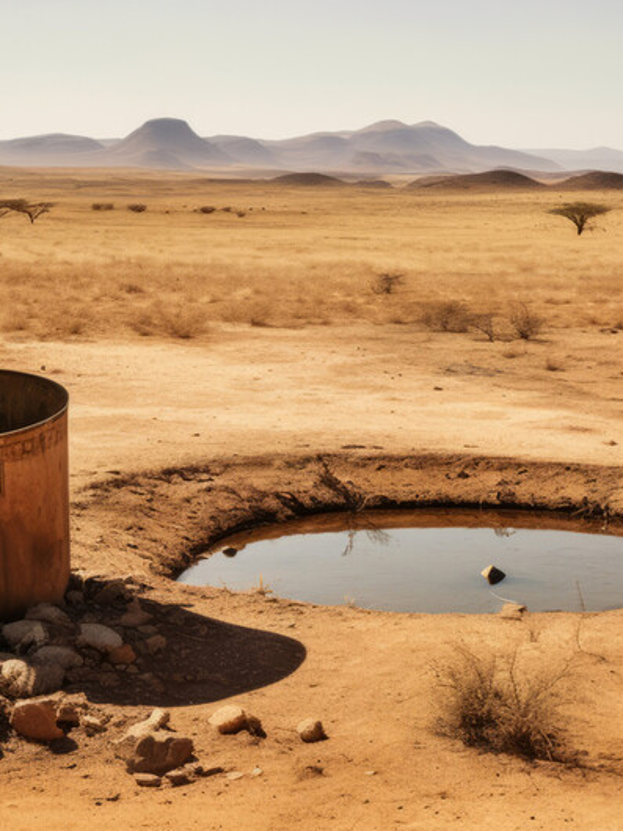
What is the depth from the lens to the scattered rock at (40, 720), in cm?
532.4
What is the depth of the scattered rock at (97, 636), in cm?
632.4
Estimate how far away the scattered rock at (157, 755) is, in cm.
508.2
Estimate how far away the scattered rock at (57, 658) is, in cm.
602.7
